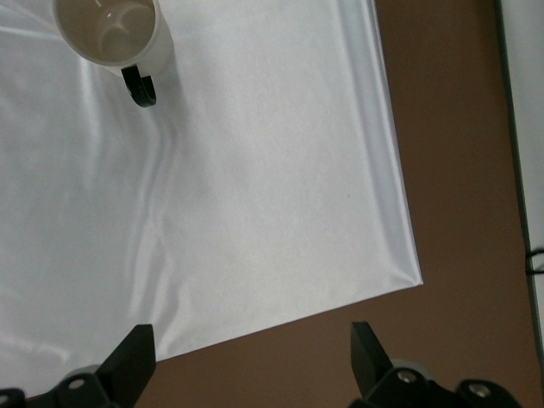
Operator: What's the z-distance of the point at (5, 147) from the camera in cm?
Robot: 39.3 cm.
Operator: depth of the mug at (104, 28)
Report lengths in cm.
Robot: 38.1 cm.
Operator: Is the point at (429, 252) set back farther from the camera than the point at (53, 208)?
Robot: Yep.
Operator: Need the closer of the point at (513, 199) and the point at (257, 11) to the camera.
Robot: The point at (257, 11).
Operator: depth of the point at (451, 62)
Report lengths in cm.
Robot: 43.7 cm.
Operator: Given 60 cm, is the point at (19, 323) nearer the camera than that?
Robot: Yep.
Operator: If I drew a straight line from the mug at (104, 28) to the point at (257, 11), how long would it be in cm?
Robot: 17.8 cm.
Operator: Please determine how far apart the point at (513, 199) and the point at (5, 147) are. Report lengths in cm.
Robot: 67.1 cm.
